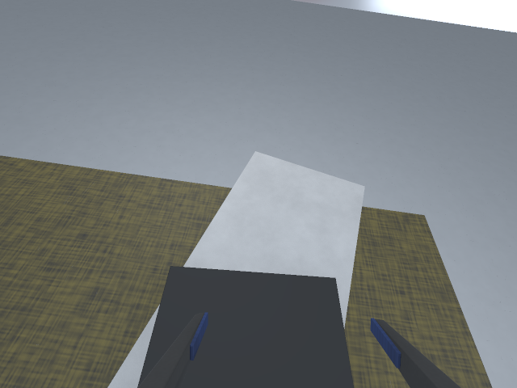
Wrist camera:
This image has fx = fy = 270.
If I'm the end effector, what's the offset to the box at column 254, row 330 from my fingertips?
left: 2.0 centimetres, down: 9.9 centimetres, forward: 16.3 centimetres
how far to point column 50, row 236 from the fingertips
36.9 centimetres
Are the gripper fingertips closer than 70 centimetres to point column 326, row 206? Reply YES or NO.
YES
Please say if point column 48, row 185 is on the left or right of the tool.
left
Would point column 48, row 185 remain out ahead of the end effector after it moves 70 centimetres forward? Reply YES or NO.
NO
